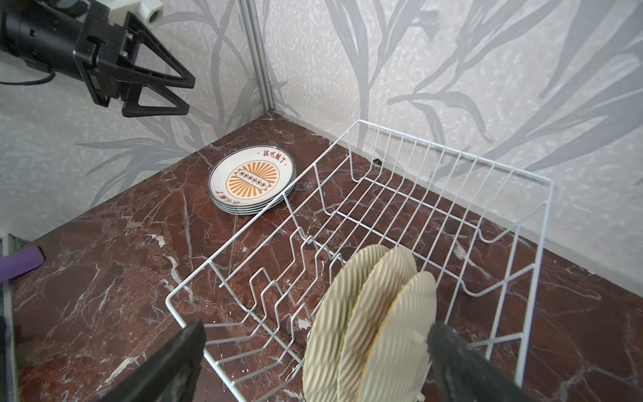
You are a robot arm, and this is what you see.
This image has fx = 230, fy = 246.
### how much the gripper must go left-right, up-down and front-back for touching the ribbed cream plate at column 325, row 338, in inches? Round it. Answer in a sentence.
To land the fingertips on the ribbed cream plate at column 325, row 338, translate the gripper 0 inches to the right, 4 inches down and 3 inches forward.

### State whether the dish rack at column 391, row 189 appears left or right of the gripper. Answer in a sentence.
The lateral correction needed for the dish rack at column 391, row 189 is to the right.

### What's the forward offset of the dish rack at column 391, row 189 from the fingertips along the tool axis, in inches? Round it. Answer in a sentence.
In the pointing direction, the distance still to close between the jaws and the dish rack at column 391, row 189 is 15 inches.

